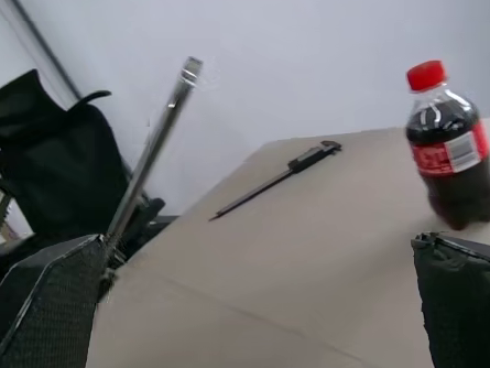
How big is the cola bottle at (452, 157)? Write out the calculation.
Physical size ~ 14.2 cm
Opposite edges: (423, 63), (473, 220)
Size in the image = sqrt((473 - 423)**2 + (220 - 63)**2) = 165 px
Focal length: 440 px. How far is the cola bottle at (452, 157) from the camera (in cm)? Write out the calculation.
Distance from the camera = focal length * physical size / size in the image = 440 * 14.2 / 165 = 37.9 cm
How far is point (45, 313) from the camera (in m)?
0.069
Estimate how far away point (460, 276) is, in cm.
7.8
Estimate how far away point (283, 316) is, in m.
0.418
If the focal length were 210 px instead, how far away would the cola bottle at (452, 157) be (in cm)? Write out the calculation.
Distance from the camera = focal length * physical size / size in the image = 210 * 14.2 / 165 = 18.1 cm
